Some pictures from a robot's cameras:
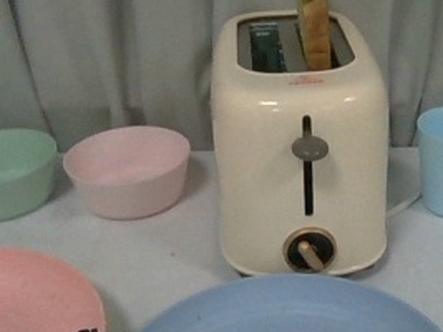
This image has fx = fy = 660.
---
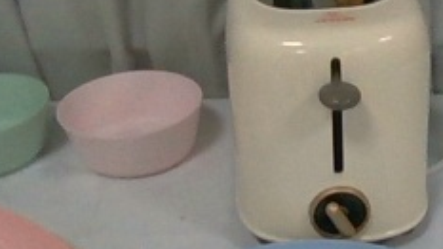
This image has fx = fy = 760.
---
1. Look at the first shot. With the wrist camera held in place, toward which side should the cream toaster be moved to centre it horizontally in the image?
left
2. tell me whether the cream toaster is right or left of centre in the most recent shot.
right
